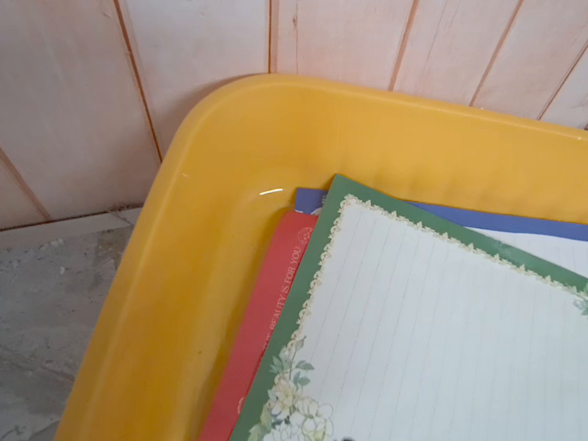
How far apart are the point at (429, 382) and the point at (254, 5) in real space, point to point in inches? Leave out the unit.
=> 7.1
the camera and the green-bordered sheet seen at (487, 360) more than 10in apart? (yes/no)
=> No.
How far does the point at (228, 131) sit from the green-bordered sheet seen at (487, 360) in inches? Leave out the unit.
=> 6.4
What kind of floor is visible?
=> A grey, stone-like floor
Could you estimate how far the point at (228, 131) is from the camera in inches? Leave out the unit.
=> 7.5
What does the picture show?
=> Sheets of decorative paper with green, red and blue borders lie in a yellow plastic container beside a pale panelled wall.
